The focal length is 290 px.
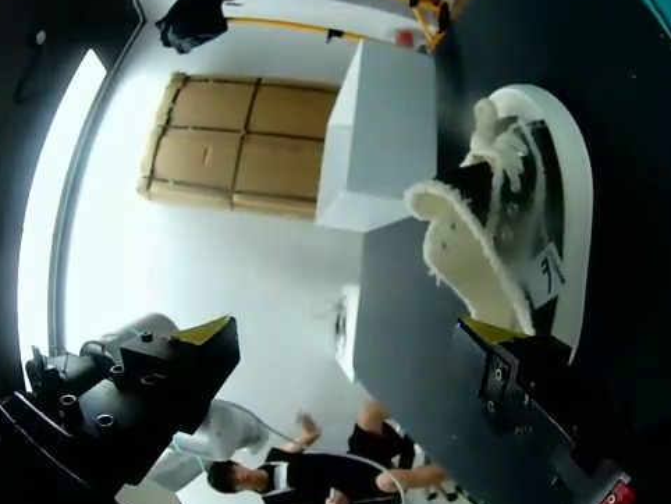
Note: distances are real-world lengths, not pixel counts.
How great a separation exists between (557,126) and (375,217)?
41.4 centimetres

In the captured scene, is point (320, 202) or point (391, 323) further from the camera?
point (320, 202)

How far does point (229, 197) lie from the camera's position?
146.6 centimetres

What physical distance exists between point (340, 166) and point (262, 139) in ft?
3.221

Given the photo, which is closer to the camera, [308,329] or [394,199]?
[394,199]

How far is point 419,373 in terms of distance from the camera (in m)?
0.407

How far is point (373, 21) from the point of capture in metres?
1.648

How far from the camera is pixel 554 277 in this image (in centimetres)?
15.3

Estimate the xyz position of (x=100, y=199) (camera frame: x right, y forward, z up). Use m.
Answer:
(-1.514, 1.434, 0.280)

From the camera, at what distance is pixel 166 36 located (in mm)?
1102

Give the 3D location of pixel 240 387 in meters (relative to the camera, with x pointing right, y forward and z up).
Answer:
(-0.557, 1.540, -0.804)

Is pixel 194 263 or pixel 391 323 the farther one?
pixel 194 263

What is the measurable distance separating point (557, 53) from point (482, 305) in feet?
0.809

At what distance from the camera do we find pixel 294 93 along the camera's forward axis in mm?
1547

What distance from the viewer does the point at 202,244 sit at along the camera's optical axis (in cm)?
154.2

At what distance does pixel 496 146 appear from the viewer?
174 millimetres

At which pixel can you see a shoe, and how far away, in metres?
(507, 216), 0.155 metres

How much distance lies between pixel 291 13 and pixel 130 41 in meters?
1.357
